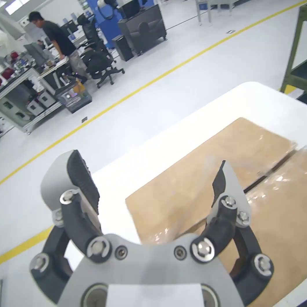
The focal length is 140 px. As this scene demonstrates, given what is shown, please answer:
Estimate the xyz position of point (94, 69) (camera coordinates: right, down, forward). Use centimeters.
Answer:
(-111.4, -159.1, 256.9)

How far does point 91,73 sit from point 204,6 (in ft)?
11.22

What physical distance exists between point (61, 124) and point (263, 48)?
10.953 feet

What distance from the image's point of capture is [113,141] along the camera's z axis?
5.495ft

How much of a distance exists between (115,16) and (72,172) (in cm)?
502.5

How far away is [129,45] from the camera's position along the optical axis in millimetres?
3116

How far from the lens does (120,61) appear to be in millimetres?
3300

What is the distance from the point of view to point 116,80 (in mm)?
2680

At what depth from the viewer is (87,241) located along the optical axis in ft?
0.21

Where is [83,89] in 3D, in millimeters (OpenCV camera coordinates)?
(-1269, -1168, 2485)

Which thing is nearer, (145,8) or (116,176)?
(116,176)

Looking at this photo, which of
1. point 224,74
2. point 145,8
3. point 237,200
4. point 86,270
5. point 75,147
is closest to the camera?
point 86,270

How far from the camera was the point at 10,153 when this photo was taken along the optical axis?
267.1 centimetres

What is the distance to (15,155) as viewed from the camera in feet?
8.29

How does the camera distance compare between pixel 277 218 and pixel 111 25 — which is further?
pixel 111 25

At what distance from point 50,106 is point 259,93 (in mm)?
3393

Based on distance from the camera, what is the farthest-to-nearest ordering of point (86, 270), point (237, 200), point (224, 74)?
point (224, 74) → point (237, 200) → point (86, 270)

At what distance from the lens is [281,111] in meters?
0.45

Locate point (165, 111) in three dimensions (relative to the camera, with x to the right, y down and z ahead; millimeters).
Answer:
(149, -488, 1633)

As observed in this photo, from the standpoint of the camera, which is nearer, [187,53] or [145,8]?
[187,53]

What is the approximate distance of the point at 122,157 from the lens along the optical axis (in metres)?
0.59

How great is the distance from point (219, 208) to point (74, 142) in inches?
87.68

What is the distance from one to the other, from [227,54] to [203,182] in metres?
2.37
